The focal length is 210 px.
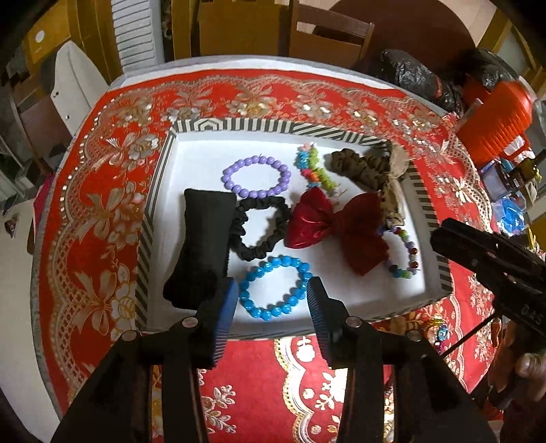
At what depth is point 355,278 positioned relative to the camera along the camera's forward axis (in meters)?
0.202

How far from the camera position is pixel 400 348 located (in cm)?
6.3

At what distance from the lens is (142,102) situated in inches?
10.57

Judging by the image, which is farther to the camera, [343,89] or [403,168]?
[343,89]

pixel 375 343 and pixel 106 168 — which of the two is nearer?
pixel 375 343

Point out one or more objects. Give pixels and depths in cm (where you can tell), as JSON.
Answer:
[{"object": "red bow", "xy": [336, 230], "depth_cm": 20.6}, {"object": "striped tray", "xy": [239, 127], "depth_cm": 23.0}, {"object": "mixed bead bracelet", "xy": [404, 252]}, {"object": "red floral cloth", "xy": [85, 204]}, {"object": "black scrunchie", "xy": [261, 227], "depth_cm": 20.8}, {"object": "beige bow", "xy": [392, 191], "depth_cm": 22.2}]

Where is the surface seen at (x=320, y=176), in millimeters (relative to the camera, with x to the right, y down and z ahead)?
(56, -62, 241)

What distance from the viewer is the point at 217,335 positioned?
0.075 meters

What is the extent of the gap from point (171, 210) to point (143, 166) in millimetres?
83

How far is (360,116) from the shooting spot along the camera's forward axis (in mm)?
332

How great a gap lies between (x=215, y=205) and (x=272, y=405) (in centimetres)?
19.4

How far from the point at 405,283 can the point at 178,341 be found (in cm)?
24.3

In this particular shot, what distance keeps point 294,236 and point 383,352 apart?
14.5 centimetres

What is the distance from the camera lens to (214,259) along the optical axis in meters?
0.162

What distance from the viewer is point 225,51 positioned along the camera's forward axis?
0.628 meters

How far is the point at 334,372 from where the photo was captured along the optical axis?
163mm

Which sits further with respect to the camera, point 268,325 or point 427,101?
point 427,101

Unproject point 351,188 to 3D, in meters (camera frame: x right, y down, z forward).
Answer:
(0.098, -0.050, 0.248)
